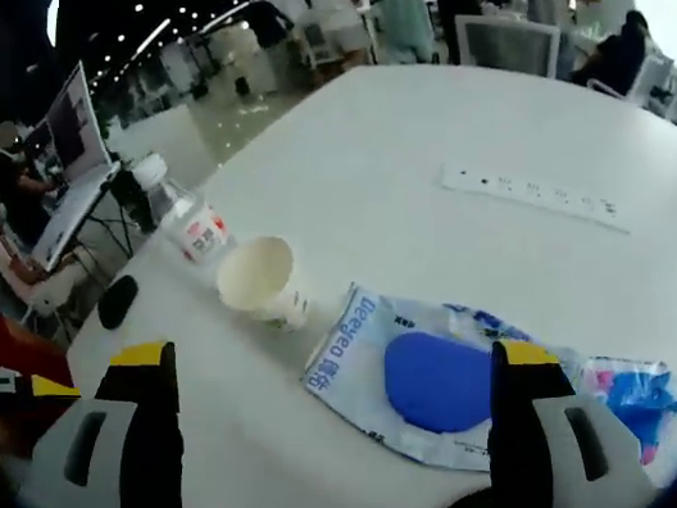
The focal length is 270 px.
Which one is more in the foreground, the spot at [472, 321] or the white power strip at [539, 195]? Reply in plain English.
The spot at [472, 321], I think.
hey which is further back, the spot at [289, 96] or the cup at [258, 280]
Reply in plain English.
My answer is the spot at [289, 96].
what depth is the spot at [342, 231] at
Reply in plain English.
Roughly 32.0 cm from the viewpoint.
